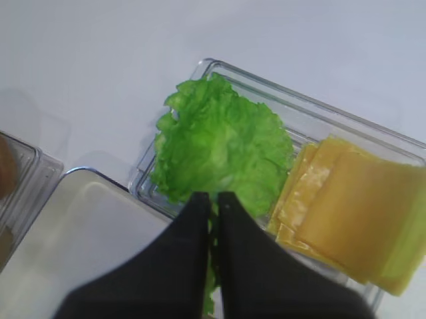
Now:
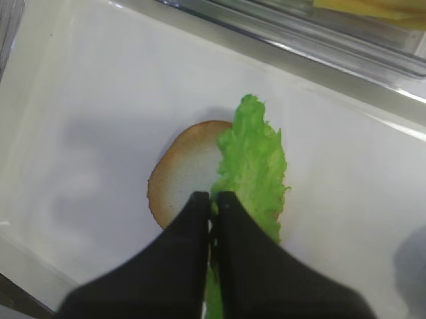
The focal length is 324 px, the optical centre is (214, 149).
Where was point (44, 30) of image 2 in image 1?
[61, 211]
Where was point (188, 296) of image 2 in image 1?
on the gripper
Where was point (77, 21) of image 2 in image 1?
[90, 206]
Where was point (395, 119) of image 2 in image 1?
out of view
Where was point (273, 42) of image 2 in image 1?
hidden
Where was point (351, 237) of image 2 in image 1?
out of view
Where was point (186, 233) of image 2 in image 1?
on the gripper
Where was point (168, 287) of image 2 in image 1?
on the gripper
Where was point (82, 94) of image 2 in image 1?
[82, 269]
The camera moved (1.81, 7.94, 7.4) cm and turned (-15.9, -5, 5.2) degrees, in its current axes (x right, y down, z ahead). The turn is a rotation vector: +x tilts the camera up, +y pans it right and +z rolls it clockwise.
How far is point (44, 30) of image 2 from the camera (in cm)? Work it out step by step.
Match in image 1: (61, 211)
Lens distortion: small
Corrected for the turn = (61, 211) rotated by (15.9, 5, -5.2) degrees = (99, 131)
Disparity in y = 131 − 30 = 101 px
Pixels from centre = 131 − 149 = -18 px
Depth = (focal length × move down − pixels from centre × move ahead) ÷ disparity = (324 × 7.94 − (-18) × 7.4) ÷ 101 = (2572.56 − (-133.2)) ÷ 101 = 2705.76 ÷ 101 = 26.8 cm
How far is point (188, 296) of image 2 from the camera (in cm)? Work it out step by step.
Match in image 1: it moves with the camera, so can't triangulate
Depth by eye ≈ 5.3 cm
